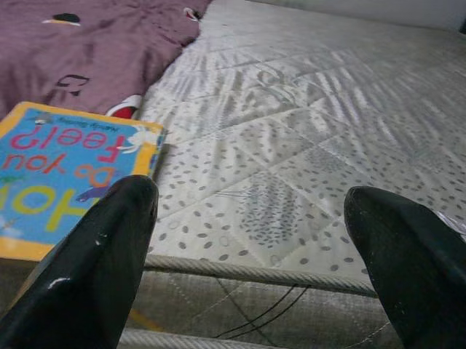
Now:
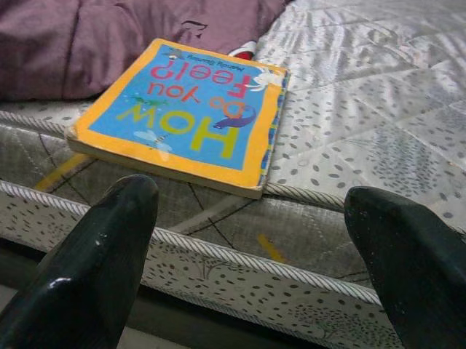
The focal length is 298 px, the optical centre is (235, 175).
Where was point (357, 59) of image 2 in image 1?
[244, 102]
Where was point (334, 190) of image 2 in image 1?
[200, 251]
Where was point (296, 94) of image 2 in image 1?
[178, 147]
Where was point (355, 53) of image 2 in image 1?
[242, 96]
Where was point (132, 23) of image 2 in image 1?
out of view
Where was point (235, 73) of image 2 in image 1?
[109, 134]
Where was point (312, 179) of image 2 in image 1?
[179, 243]
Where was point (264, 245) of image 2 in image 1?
[136, 318]
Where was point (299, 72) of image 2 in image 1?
[184, 122]
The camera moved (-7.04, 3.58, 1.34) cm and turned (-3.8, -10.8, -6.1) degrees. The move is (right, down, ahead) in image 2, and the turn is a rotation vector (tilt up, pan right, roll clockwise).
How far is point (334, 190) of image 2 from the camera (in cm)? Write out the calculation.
Same point in image 1: (200, 251)
Lens distortion: small
Without the rotation = (200, 251) rotated by (3.8, 10.8, 6.1) degrees = (250, 229)
Parallax in x = 250 − 334 = -84 px
Pixels from centre = 250 − 235 = 15 px
Depth = (focal length × move right − pixels from centre × move ahead) / parallax = (298 × (-7.04) − 15 × 1.34) / (-84) = (-2097.92 − 20.1) / (-84) = -2118.02 / (-84) = 25.2 cm
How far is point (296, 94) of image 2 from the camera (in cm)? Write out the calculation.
Same point in image 1: (178, 147)
Lens distortion: small
Without the rotation = (178, 147) rotated by (3.8, 10.8, 6.1) degrees = (239, 125)
Parallax in x = 239 − 296 = -57 px
Pixels from centre = 239 − 235 = 4 px
Depth = (focal length × move right − pixels from centre × move ahead) / parallax = (298 × (-7.04) − 4 × 1.34) / (-57) = (-2097.92 − 5.36) / (-57) = -2103.28 / (-57) = 36.9 cm
